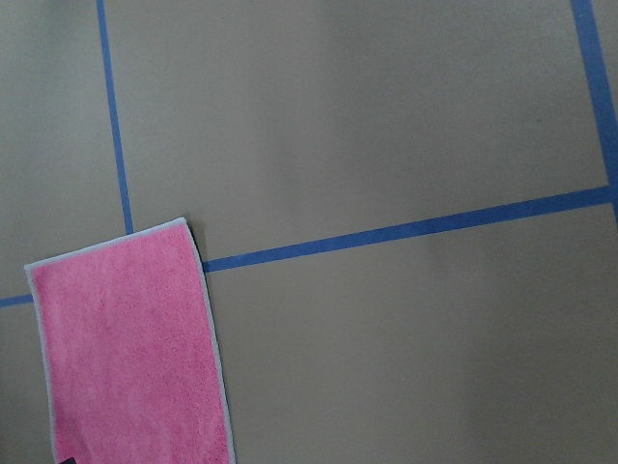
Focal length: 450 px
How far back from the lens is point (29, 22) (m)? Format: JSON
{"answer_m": 0.513}

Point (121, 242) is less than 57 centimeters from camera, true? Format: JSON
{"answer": true}

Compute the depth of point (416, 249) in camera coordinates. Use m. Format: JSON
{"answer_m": 0.309}

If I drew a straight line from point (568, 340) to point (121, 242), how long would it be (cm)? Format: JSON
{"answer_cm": 38.7}

